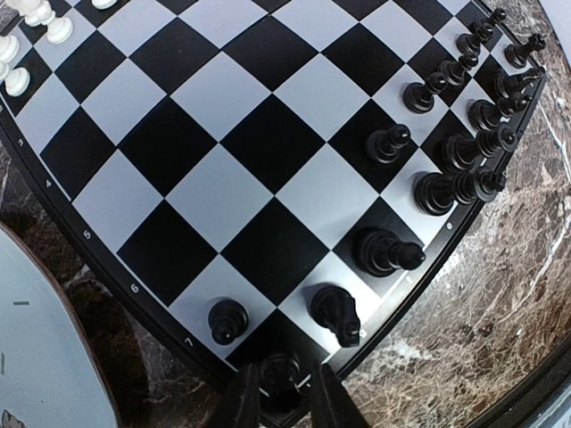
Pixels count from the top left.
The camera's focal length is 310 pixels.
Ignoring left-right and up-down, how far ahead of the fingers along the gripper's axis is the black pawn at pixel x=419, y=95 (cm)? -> 7.1 centimetres
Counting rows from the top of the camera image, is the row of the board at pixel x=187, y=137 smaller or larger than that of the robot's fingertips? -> smaller
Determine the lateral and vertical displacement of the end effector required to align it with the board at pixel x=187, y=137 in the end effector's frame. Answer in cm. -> left: 4.0 centimetres / up: 6.7 centimetres
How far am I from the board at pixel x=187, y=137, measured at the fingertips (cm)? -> 9.8 centimetres
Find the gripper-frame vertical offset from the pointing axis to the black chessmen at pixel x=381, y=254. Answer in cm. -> up: 2.8 centimetres
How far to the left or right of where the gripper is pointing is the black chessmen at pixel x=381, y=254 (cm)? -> right: 3.7 centimetres
